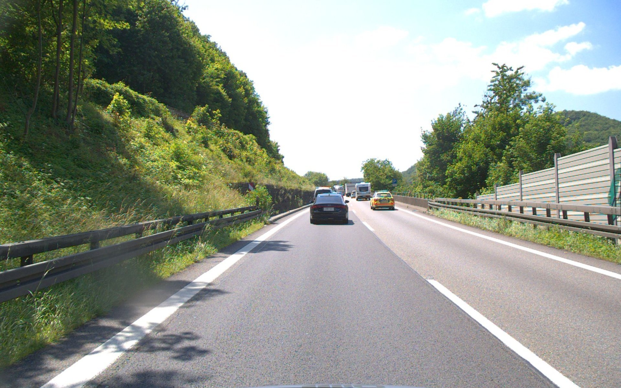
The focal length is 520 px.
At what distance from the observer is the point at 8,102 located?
18.7 metres

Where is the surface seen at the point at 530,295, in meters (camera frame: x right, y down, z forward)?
(3.28, 1.52, 7.95)

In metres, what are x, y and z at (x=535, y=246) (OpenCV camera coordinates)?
(6.32, 1.52, 15.00)

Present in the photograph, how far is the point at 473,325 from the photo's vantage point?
609 cm

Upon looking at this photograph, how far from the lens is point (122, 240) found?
10.1m

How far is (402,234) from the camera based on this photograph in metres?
18.7

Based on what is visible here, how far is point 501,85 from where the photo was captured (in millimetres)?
52375

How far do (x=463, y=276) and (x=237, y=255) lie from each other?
5525 millimetres

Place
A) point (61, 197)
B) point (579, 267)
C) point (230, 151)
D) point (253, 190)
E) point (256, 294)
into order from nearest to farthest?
1. point (256, 294)
2. point (579, 267)
3. point (61, 197)
4. point (253, 190)
5. point (230, 151)

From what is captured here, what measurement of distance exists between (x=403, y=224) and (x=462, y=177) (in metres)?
23.2

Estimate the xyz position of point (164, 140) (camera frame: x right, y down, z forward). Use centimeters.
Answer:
(-791, -250, 2730)

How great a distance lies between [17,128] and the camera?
17.1 metres

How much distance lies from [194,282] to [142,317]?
2.41 m

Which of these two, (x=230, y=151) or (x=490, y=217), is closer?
(x=490, y=217)

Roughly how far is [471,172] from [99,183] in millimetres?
33730

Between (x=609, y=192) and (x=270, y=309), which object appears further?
(x=609, y=192)

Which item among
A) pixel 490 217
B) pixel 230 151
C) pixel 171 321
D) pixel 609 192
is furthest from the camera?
pixel 230 151

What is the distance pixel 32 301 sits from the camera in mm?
6022

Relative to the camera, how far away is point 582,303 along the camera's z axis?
7.54m

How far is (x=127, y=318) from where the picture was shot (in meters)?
6.36

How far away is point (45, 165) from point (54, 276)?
10523 mm

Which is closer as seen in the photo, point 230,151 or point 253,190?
point 253,190

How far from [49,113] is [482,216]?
1874 centimetres
